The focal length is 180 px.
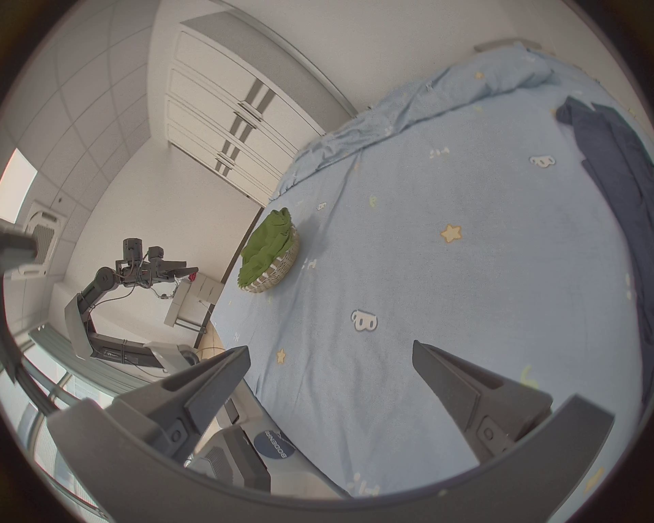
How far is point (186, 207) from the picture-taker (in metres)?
2.440

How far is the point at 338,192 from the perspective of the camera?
56.4cm

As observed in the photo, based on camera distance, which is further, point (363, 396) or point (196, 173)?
point (196, 173)

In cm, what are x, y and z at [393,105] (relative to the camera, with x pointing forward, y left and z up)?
(50.7, -25.9, 60.1)

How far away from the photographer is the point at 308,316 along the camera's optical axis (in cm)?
37.9

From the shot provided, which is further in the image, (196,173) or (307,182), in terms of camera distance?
(196,173)

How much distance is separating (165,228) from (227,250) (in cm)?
115.4

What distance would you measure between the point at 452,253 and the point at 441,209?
0.094 m

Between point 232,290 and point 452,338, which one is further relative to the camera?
point 232,290

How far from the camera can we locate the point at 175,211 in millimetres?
2330

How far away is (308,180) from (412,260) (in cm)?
76.8

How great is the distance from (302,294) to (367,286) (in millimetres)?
183

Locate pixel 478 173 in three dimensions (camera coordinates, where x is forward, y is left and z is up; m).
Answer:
(0.239, -0.280, 0.163)

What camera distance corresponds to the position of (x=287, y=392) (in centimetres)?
30.7

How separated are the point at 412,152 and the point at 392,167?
6.9 centimetres

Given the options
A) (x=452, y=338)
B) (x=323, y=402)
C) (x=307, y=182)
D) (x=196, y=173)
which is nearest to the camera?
(x=452, y=338)

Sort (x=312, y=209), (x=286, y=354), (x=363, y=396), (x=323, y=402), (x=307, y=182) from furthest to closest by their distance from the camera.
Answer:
1. (x=307, y=182)
2. (x=312, y=209)
3. (x=286, y=354)
4. (x=323, y=402)
5. (x=363, y=396)

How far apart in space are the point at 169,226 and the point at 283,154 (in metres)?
2.384

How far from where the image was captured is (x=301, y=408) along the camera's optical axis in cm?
26.5

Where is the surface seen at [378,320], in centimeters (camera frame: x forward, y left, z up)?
(26.4, -8.3, -9.1)

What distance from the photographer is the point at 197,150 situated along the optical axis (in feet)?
5.372

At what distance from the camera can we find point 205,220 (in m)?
2.645

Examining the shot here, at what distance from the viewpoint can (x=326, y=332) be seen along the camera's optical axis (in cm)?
32.3
